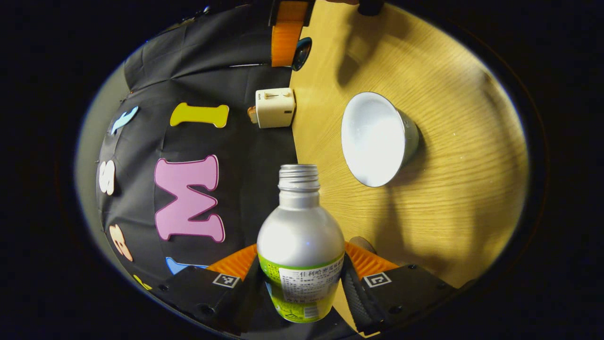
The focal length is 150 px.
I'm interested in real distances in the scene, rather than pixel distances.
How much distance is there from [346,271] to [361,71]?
9.96 inches

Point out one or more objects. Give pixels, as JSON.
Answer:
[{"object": "white teacup", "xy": [375, 138]}, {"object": "silver water bottle", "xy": [300, 241]}]

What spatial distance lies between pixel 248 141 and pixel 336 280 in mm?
585

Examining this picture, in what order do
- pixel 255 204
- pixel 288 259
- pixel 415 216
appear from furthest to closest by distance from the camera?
pixel 255 204, pixel 415 216, pixel 288 259

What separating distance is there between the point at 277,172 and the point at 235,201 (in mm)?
197

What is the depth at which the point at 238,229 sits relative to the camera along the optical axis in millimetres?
434

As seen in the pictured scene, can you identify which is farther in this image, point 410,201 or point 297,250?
point 410,201

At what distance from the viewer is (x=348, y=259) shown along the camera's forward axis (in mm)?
93

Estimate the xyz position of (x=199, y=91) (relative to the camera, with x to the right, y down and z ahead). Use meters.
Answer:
(-0.440, -0.391, 0.452)

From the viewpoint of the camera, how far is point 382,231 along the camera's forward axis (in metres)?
0.166

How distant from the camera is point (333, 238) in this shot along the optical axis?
0.086 m

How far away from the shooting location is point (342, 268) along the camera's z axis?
0.295 ft

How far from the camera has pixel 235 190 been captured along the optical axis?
1.585 ft

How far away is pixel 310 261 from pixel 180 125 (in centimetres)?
70.5

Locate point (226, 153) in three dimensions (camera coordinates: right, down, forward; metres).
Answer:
(-0.285, -0.080, 0.522)

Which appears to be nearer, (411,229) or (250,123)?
(411,229)

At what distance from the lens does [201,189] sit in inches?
17.20

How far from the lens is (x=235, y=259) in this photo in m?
0.089
